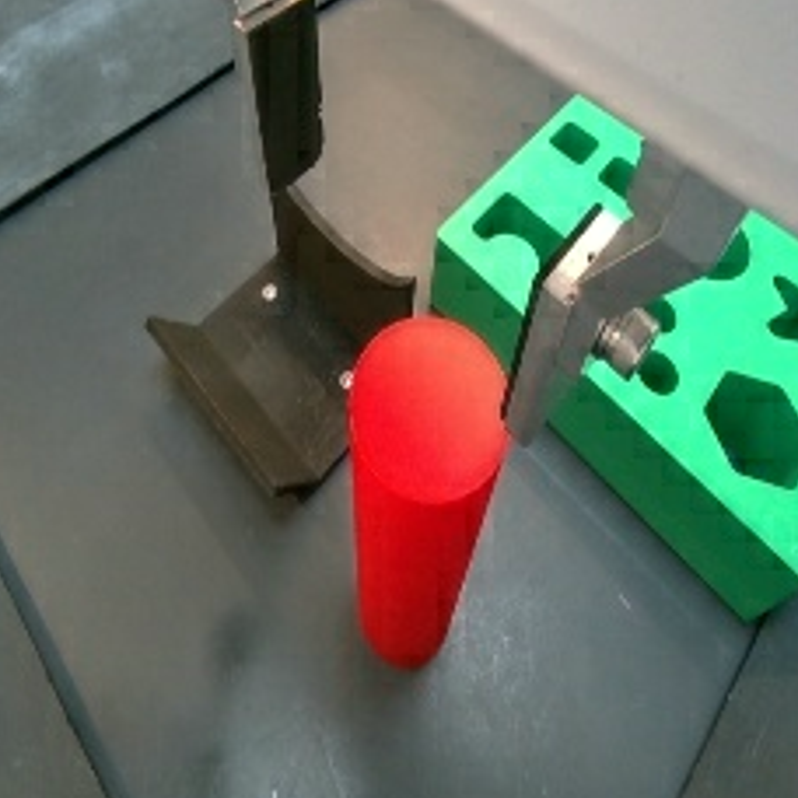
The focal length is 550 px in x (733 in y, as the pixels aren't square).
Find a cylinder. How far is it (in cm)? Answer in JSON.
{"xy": [421, 488], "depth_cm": 15.3}
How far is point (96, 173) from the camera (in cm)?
43.2
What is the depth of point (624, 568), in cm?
29.6
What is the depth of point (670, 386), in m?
0.298
